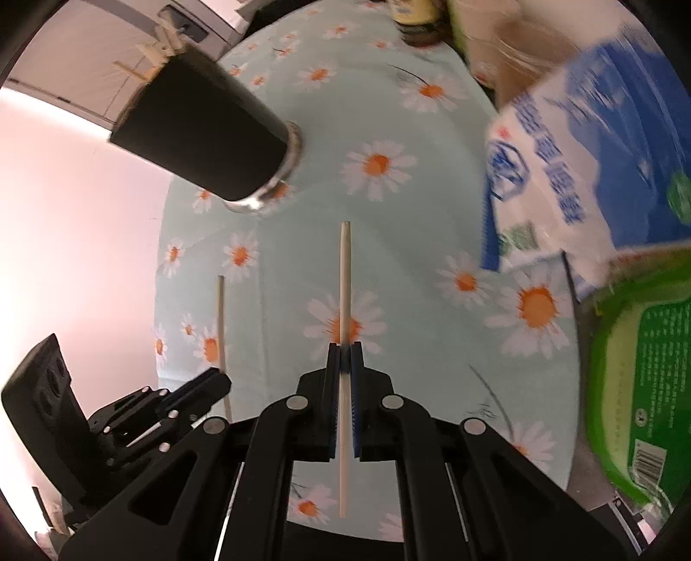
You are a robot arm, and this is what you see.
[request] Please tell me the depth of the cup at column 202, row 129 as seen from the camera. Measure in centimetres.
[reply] about 15.5 cm
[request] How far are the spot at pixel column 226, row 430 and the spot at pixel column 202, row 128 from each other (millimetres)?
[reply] about 200 mm
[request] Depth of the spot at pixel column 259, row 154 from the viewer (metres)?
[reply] about 0.210 m
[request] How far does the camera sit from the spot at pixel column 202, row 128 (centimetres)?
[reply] about 15.5 cm
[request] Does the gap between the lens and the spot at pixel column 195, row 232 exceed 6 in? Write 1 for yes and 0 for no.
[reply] 1
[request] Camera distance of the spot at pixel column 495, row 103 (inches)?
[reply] about 6.1 in
